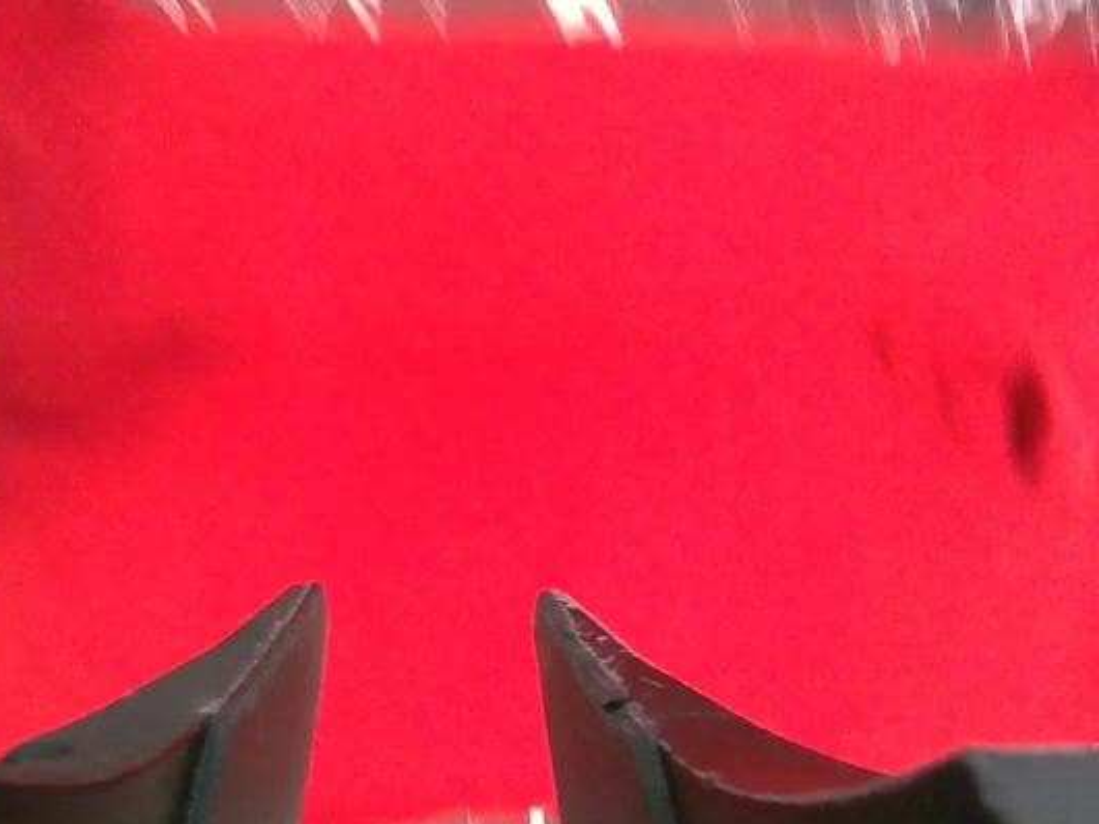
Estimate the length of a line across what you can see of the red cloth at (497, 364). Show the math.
True size ≈ 32.5 cm
Edge pixels: (497, 42), (497, 808)
Apparent size = 808 - 42 = 766 px
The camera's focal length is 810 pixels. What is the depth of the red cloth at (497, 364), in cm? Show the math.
Depth = focal length × true size / apparent size = 810 × 32.5 / 766 = 34.4 cm
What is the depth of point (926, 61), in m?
0.363
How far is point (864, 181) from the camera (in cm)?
36.1
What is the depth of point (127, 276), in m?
0.289
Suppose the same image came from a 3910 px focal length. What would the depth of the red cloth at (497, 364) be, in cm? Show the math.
Depth = focal length × true size / apparent size = 3910 × 32.5 / 766 = 165.9 cm
